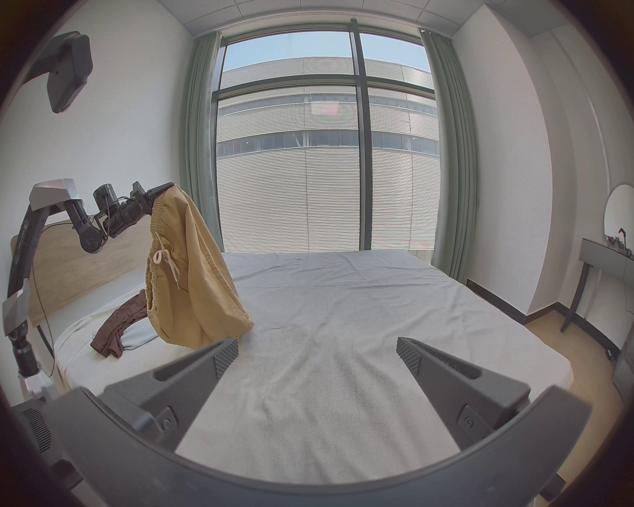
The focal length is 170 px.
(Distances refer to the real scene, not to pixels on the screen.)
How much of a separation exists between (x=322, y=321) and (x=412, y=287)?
1.617 ft

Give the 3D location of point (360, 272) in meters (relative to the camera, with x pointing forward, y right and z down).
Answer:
(0.986, 0.256, 0.112)

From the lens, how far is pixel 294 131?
137.0 centimetres

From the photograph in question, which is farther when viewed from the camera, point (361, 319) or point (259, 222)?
point (259, 222)

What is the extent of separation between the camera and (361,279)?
88.9 cm

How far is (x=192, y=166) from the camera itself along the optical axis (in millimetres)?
1247

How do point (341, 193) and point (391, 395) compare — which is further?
point (341, 193)

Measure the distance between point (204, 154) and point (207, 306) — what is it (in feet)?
4.948

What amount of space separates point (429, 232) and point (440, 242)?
15.3 centimetres

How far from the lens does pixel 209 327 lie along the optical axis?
380 mm

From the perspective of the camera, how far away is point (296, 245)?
1618 millimetres

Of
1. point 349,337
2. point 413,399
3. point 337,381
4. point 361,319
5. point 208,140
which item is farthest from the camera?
point 208,140

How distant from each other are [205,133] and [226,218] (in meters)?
0.834

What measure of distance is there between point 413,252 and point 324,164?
1.169 meters

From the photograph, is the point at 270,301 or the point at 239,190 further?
the point at 239,190

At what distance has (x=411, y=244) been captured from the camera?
1496 millimetres

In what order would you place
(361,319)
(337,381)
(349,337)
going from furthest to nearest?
(361,319), (349,337), (337,381)

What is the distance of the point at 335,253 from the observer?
139.5 cm

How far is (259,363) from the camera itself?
1.295ft

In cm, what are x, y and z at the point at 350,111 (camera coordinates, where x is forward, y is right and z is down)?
(131.5, 32.0, -133.0)

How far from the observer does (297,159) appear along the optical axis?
4.708ft

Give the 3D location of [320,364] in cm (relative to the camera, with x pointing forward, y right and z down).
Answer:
(38.7, 0.9, 28.3)

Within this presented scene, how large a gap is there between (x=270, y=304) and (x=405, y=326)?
0.512 m
